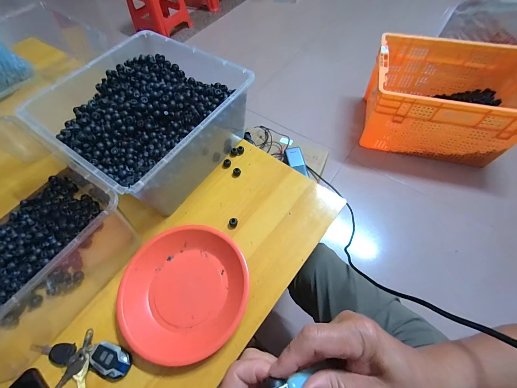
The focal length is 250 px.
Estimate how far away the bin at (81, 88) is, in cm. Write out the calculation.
Edge pixels: (37, 94), (181, 204)
True span ≈ 35.4 cm
Apparent span = √((181 − 37)² + (204 − 94)²) = 181 px
Distance from the camera = focal length × true span / apparent span = 250 × 35.4 / 181 = 48.9 cm
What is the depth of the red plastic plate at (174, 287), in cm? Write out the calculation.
Edge pixels: (183, 225), (182, 366)
True span ≈ 22.1 cm
Apparent span = √((183 − 182)² + (366 − 225)²) = 141 px
Distance from the camera = focal length × true span / apparent span = 250 × 22.1 / 141 = 39.2 cm
